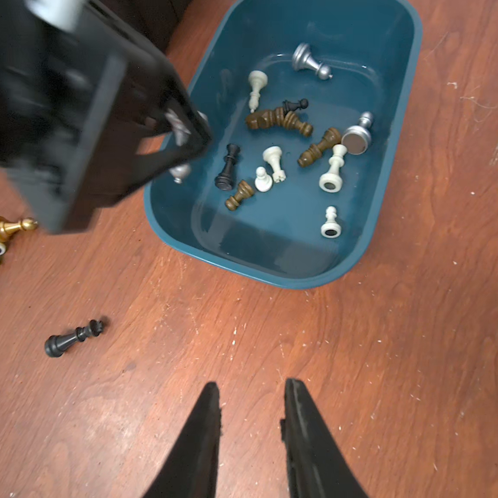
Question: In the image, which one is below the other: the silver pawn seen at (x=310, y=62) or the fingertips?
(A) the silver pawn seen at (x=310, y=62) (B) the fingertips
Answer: (B) the fingertips

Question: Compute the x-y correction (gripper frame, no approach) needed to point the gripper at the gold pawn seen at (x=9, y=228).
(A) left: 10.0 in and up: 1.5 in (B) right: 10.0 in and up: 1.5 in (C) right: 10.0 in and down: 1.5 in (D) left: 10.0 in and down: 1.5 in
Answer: (D) left: 10.0 in and down: 1.5 in

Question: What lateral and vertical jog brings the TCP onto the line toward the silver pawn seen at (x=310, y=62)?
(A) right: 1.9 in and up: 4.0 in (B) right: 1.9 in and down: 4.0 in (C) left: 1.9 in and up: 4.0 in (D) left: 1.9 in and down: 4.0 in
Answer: (A) right: 1.9 in and up: 4.0 in

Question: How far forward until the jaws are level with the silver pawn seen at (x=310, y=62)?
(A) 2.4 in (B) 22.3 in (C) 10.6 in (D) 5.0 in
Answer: (C) 10.6 in

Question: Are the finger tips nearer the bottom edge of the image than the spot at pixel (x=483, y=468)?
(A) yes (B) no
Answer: (B) no

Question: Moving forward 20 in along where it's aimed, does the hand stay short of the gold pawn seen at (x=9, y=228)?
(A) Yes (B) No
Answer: (B) No

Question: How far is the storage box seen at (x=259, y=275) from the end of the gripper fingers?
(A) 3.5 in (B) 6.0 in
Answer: (A) 3.5 in

